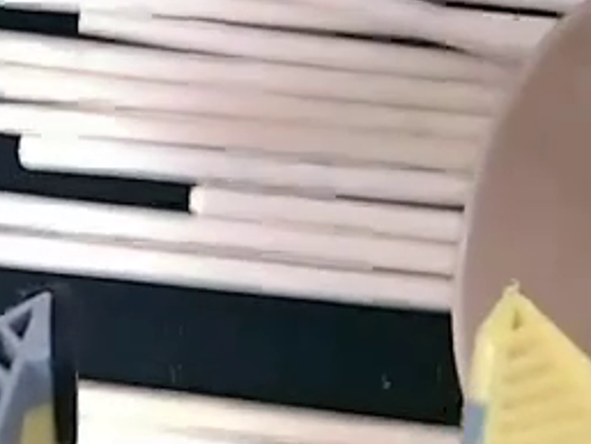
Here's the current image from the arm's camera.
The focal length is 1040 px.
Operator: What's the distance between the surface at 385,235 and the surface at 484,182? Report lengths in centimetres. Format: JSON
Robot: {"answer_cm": 2.1}
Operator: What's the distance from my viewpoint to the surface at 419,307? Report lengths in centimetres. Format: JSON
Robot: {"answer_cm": 19.1}
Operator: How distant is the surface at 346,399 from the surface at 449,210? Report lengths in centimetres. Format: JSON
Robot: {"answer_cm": 3.8}
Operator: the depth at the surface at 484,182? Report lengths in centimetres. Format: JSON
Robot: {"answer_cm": 17.8}
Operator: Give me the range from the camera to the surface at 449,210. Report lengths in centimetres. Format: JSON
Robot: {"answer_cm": 19.1}
